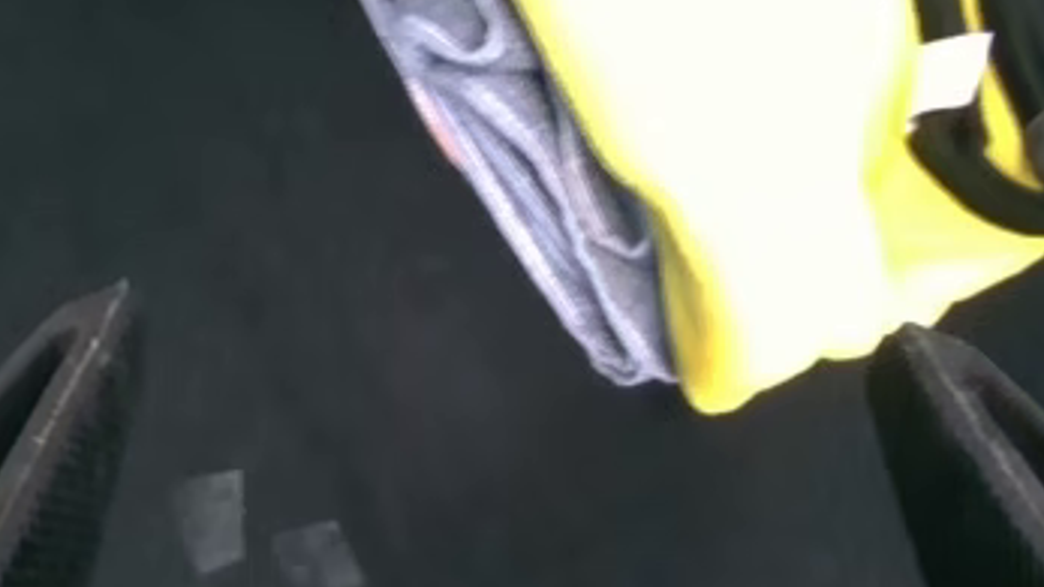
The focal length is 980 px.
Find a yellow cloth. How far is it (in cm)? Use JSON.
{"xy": [714, 1], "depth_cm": 24.7}
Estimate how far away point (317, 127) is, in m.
0.30
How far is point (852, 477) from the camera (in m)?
0.37
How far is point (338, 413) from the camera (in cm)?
30.3
